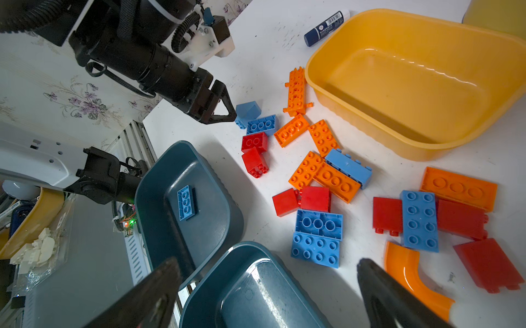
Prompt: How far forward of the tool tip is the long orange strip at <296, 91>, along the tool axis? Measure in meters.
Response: Approximately 0.330 m.

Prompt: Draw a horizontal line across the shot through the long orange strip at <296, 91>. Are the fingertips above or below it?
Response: Below.

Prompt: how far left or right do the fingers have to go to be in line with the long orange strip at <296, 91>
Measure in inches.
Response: 2.6 in to the right.

